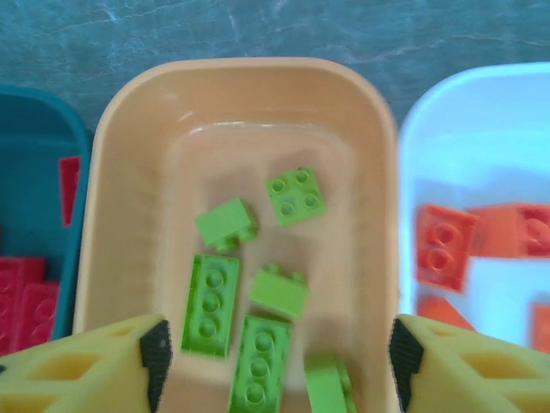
**To pick up the lime green brick at (295, 193), how wide is it across in centimetres?**
3.0 cm

**I'd like to know the width of the orange lego at (445, 231). Use centimetres.**
3.0 cm

**Okay, and how long is the orange lego at (445, 231) in centimetres?**
4.7 cm

